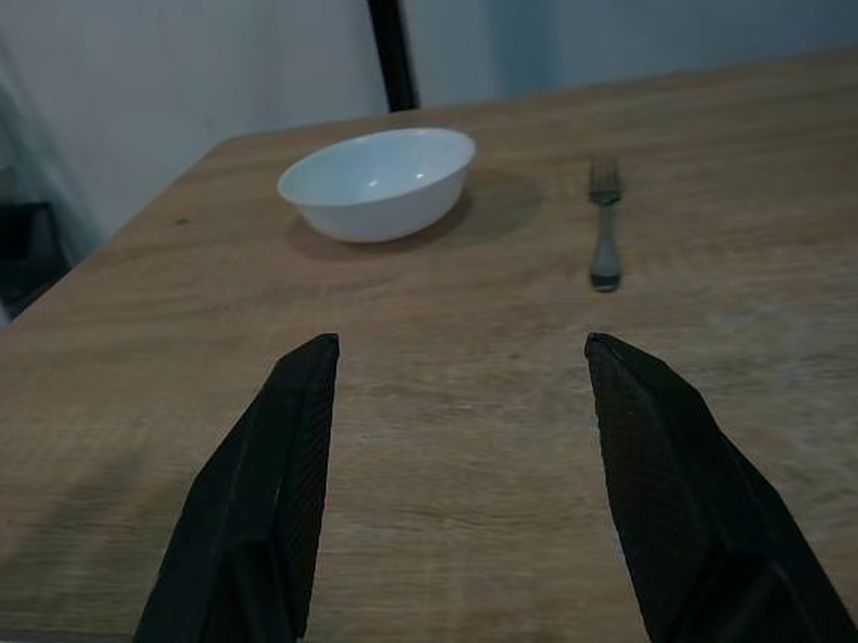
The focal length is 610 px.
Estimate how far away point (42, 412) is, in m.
0.325
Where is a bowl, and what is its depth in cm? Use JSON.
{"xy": [374, 184], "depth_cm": 50.6}
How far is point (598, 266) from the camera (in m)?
0.348
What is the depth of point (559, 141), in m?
0.555
